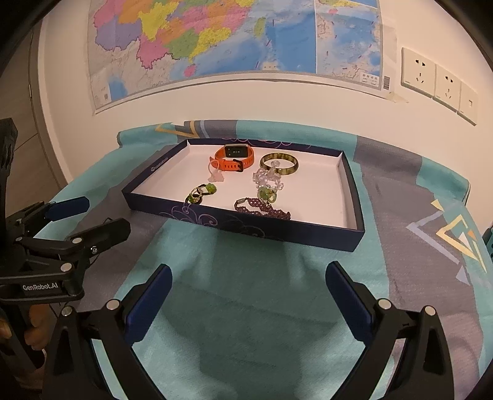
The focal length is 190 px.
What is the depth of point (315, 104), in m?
0.312
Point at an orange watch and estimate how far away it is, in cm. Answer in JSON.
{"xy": [235, 152], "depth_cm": 31.8}
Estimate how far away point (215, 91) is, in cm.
35.6
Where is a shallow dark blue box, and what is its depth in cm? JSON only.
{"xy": [327, 236], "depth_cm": 16.4}
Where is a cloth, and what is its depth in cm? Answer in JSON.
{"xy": [249, 322], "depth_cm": 12.8}
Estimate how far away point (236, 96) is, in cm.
35.2
